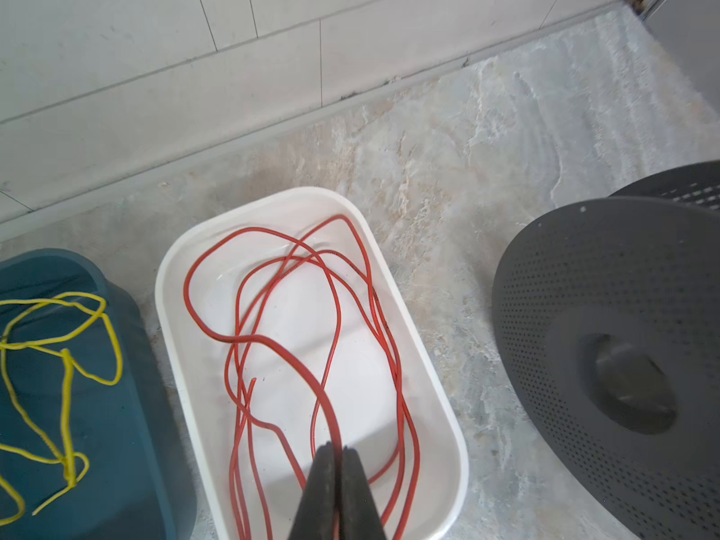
camera to the point at (516, 42) distance pls
0.405 meters

camera to the point at (147, 275) distance pls
0.266 meters

camera to the point at (651, 492) distance pls
0.180 meters

camera to the point at (509, 180) distance pls
0.341 meters

camera to the point at (547, 143) distance pls
0.361 meters

